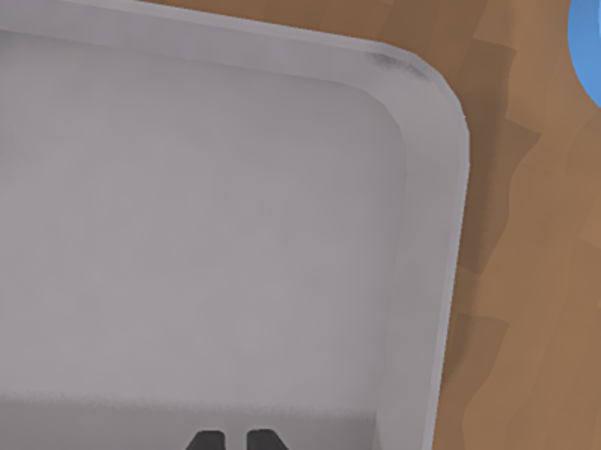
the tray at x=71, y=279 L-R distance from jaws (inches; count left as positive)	2.6
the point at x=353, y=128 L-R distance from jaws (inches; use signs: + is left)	-2.0
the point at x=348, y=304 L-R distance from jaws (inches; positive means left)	-2.0
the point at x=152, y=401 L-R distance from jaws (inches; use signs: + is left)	1.3
